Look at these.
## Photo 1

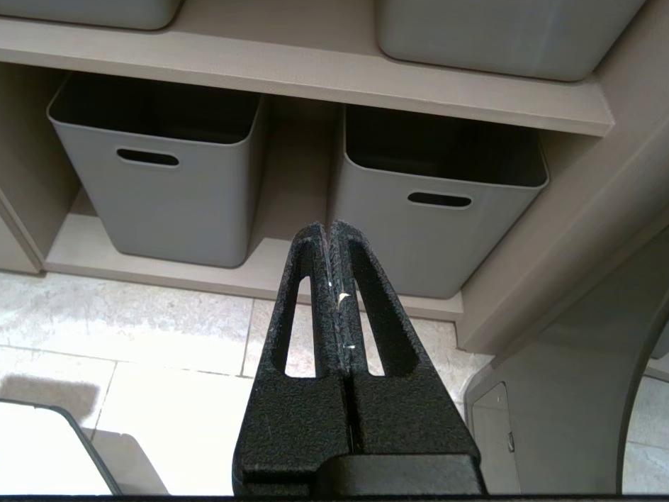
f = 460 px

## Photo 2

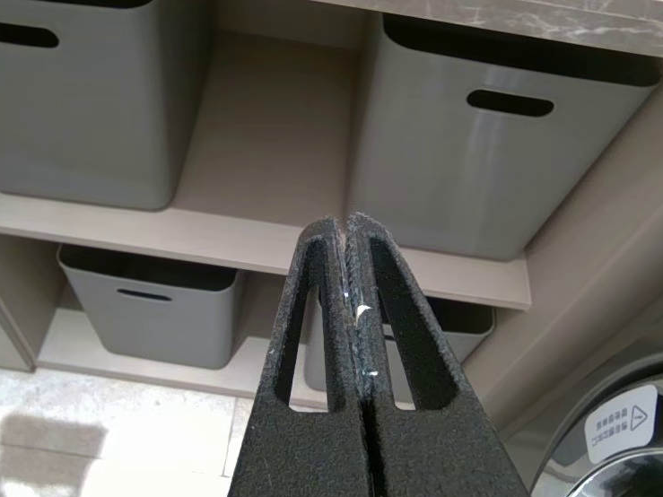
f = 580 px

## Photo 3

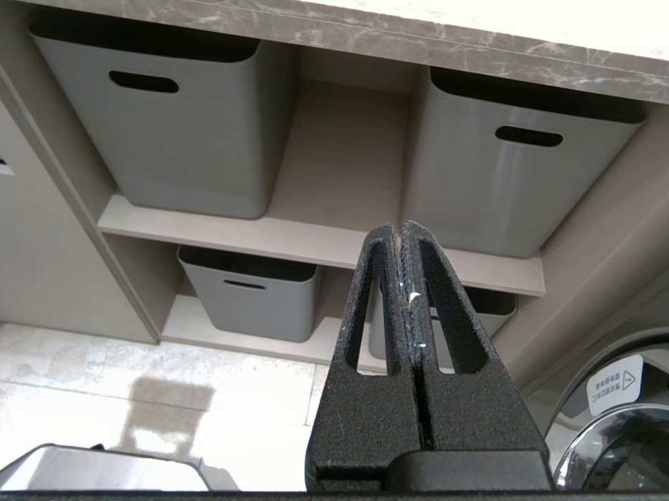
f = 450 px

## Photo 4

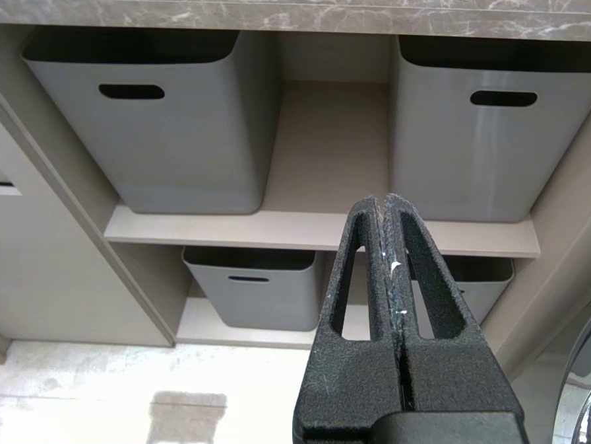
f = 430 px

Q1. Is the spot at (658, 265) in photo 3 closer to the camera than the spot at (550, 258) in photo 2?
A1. Yes

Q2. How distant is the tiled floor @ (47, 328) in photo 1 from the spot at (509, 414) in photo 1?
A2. 714mm

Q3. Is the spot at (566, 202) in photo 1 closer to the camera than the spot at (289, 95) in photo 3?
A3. Yes

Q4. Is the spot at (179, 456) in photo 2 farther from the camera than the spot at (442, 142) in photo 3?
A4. Yes

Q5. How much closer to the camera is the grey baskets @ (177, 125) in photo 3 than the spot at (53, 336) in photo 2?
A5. 452mm

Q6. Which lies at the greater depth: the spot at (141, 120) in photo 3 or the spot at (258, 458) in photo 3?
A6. The spot at (258, 458) in photo 3

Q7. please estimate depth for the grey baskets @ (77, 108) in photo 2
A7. 570mm

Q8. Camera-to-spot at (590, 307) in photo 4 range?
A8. 524mm

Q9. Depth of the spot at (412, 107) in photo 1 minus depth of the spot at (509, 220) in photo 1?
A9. -147mm

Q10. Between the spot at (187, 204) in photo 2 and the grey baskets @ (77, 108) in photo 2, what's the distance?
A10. 206mm

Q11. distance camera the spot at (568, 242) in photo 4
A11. 554mm

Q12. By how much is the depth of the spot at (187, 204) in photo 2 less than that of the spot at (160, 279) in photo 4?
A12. 212mm

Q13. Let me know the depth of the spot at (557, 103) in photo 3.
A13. 484mm

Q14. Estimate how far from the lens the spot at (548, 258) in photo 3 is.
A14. 696mm

